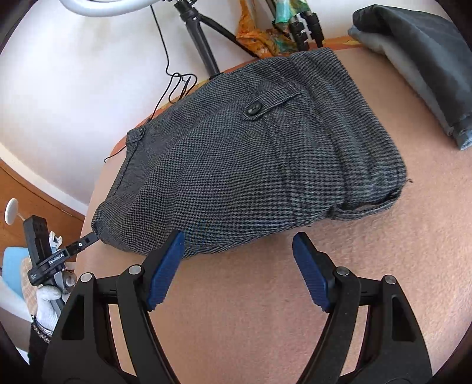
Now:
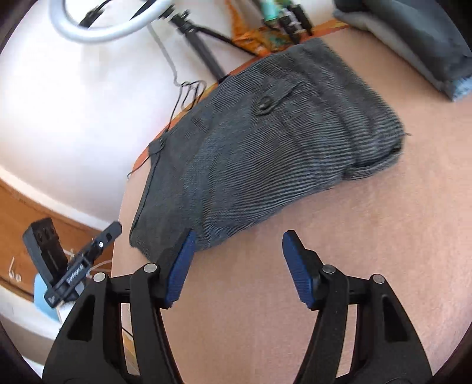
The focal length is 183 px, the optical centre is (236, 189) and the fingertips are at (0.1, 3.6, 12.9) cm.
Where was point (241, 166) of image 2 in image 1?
[212, 176]
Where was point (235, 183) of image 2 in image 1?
[202, 195]
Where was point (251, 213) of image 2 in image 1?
[215, 238]
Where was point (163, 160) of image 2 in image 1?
[139, 151]
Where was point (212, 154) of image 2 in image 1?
[186, 155]
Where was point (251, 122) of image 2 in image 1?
[234, 126]
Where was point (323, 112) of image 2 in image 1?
[316, 134]
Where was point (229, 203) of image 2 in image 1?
[193, 219]
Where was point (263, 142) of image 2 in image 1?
[243, 154]
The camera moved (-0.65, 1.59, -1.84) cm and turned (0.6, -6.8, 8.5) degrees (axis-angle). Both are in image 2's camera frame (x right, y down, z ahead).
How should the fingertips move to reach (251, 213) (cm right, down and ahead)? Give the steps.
Same point in image 1: (215, 238)
Lens distortion: small
Corrected for the turn = (215, 238) rotated by (-0.6, 6.8, -8.5) degrees = (244, 241)
Disparity in y = 241 − 213 = 28 px
Pixels from centre = 241 − 189 = 52 px
Depth = (focal length × move down − pixels from centre × move ahead) ÷ disparity = (183 × 1.59 − 52 × (-1.84)) ÷ 28 = (290.97 − (-95.68)) ÷ 28 = 386.65 ÷ 28 = 13.8 cm
Right of the camera = (x − centre x) × depth ÷ focal length = (251 − 236) × 13.8 ÷ 183 = 1.1 cm
Down from the camera = (y − centre y) × depth ÷ focal length = (213 − 189) × 13.8 ÷ 183 = 1.8 cm
From the fingertips = (right, down, depth) − fingertips = (1.1, 1.8, 13.8) − (0.1, 3.6, 12.9) = (1.0, -1.8, 0.9) cm
Between the fingers? maybe
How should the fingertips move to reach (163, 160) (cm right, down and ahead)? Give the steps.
Same point in image 1: (139, 151)
Lens distortion: too large to triangulate
Estimated depth ≈ 31.5 cm
Right of the camera ≈ -13.5 cm
Down from the camera ≈ -5.3 cm
From the fingertips = (right, down, depth) − fingertips = (-13.5, -5.3, 31.5) − (0.1, 3.6, 12.9) = (-13.6, -8.9, 18.6) cm
Between the fingers? no
